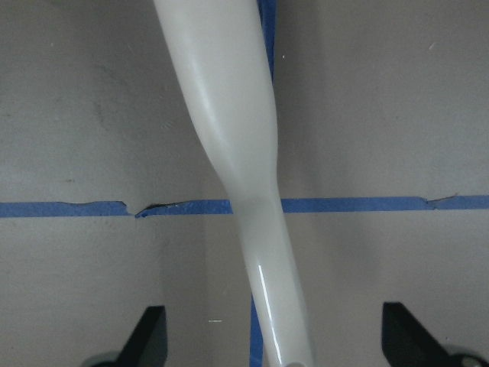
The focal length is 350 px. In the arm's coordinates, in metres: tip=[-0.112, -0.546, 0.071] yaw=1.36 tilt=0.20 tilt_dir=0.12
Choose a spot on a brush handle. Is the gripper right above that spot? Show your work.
Brush handle: at (212, 36)
Spot straight below the gripper: (272, 312)
Error right in the picture ~ -0.021 m
Error up in the picture ~ 0.118 m
Picture right, in the arm's axes = (cos(yaw), sin(yaw)) = (cos(1.36), sin(1.36)) = (0.209, 0.978)
Picture up, in the arm's axes = (-sin(yaw), cos(yaw)) = (-0.978, 0.209)
Move = error right * picture right + error up * picture up = -0.021 * (0.209, 0.978) + 0.118 * (-0.978, 0.209) = (-0.120, 0.004) m
New position = tip + move = (-0.112, -0.546) + (-0.120, 0.004) = (-0.232, -0.542) m
Distance to move = sqrt((-0.120)**2 + 0.004**2) = 0.120 m
Lined up (within 0.02 m)? 0.120 >= 0.02, so no
